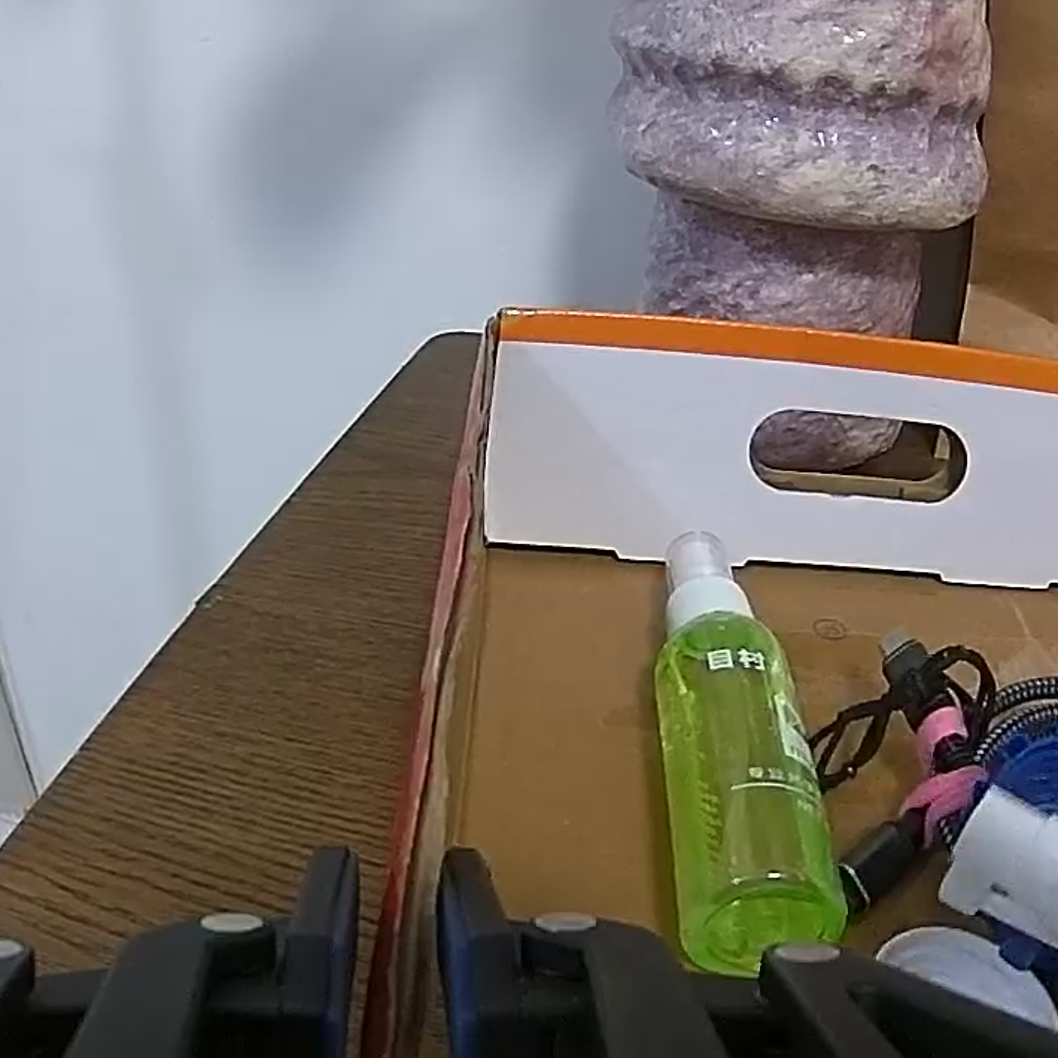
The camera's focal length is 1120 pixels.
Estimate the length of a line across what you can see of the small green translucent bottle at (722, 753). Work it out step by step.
Physical size ≈ 3.0 cm
Opposite edges: (665, 766), (805, 735)
Size in pixels = √((805 − 665)² + (766 − 735)²) = 143 px
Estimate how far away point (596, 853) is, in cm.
23.4
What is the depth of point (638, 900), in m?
0.22
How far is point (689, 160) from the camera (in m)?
0.32
